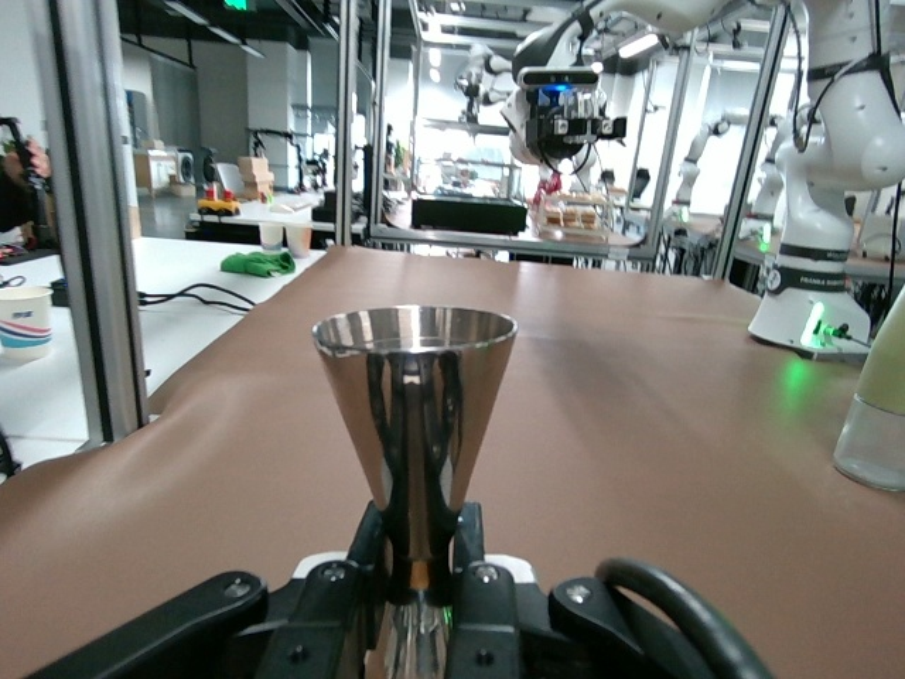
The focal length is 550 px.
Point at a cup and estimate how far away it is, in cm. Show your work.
Pixel: (23, 304)
Opposite edges: (26, 287), (26, 360)
Apparent span = 360 - 287 = 73 px
Real span: about 9.6 cm
Depth = focal length * real span / apparent span = 550 * 9.6 / 73 = 72.3 cm
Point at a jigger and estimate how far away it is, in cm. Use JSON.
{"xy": [413, 371], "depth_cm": 10.9}
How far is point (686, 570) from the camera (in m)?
0.418
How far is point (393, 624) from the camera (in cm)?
14.1
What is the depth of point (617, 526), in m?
0.464
